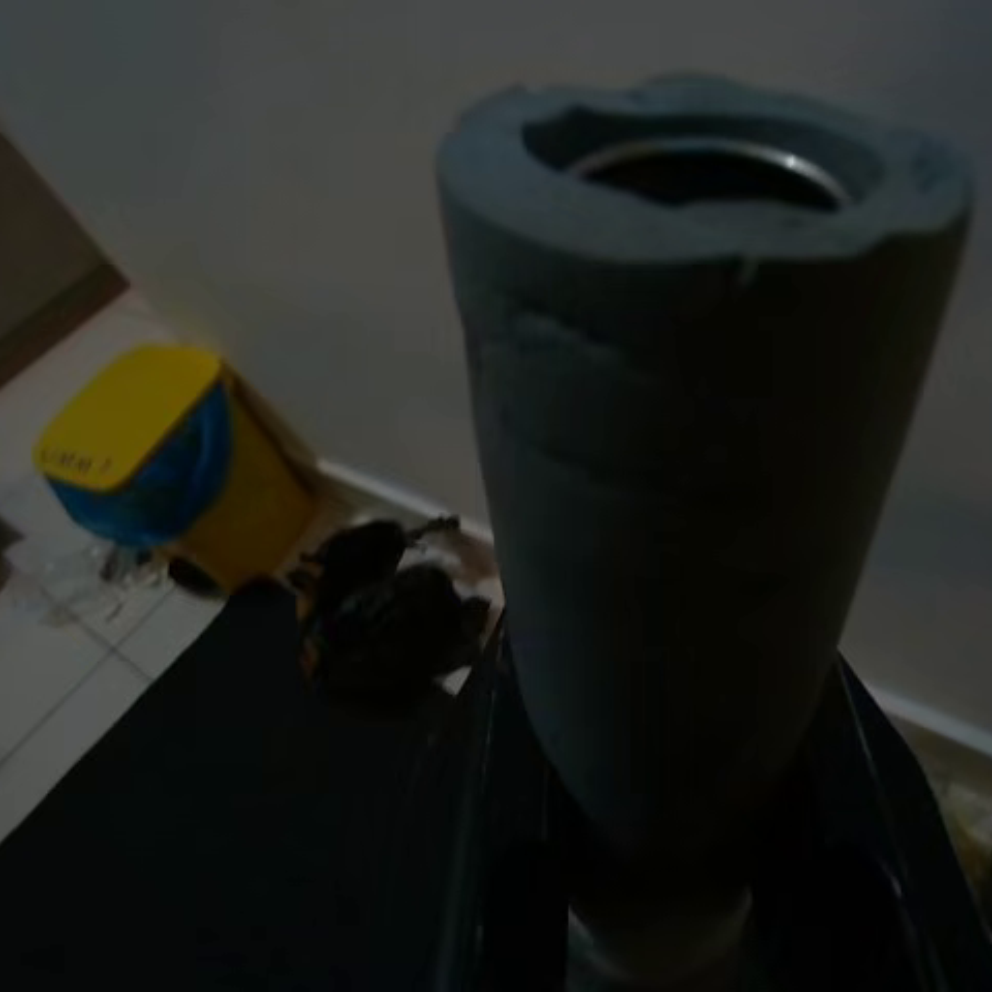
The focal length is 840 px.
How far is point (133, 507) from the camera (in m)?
0.88
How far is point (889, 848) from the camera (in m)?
0.06
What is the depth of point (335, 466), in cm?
99.1
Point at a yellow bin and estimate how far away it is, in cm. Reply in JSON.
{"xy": [127, 418], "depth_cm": 90.2}
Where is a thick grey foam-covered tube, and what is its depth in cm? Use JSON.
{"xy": [697, 370], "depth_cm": 5.2}
